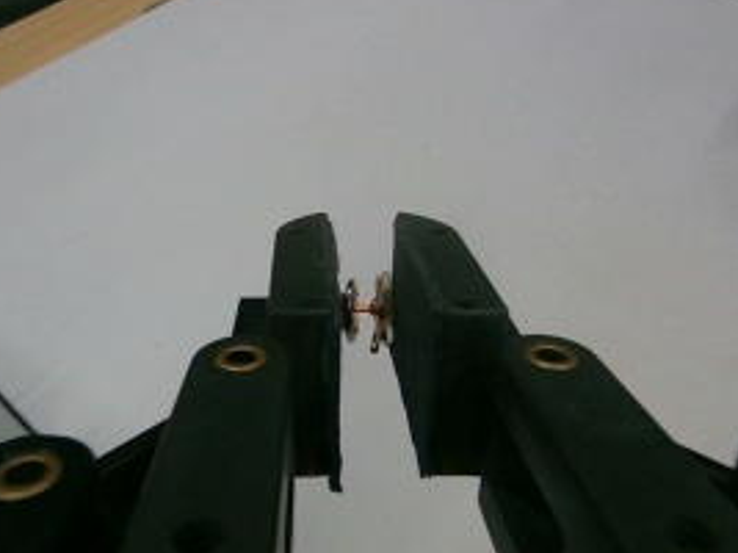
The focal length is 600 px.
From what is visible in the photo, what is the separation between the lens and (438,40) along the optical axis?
0.410 metres

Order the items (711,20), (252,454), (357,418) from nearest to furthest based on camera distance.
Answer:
(252,454) → (357,418) → (711,20)

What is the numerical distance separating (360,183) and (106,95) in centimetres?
17.6

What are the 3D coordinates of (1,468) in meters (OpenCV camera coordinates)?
(-0.038, 0.020, 0.058)

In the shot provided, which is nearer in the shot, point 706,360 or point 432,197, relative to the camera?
point 706,360

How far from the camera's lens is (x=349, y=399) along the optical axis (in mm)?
240

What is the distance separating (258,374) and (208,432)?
12 mm

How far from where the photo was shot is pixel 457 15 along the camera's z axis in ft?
1.413

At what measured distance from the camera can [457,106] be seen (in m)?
0.365

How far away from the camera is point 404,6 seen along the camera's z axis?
1.434 ft

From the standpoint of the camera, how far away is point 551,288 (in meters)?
0.280

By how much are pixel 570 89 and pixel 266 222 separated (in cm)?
20.9

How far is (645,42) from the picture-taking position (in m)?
0.412

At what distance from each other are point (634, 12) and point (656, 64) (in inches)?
2.52

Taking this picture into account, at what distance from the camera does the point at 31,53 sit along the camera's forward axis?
40.5 cm

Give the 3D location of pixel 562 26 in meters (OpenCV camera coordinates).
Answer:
(0.130, -0.170, 0.423)

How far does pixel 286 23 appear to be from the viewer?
42.0 centimetres

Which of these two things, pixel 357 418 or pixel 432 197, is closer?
pixel 357 418

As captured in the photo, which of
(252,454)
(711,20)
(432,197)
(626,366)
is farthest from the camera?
(711,20)

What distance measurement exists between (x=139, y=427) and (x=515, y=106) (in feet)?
0.903

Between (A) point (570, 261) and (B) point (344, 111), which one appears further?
(B) point (344, 111)

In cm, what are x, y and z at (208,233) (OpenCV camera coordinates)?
(-8.0, -2.1, 29.3)

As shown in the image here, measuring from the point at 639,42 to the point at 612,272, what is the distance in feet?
0.679
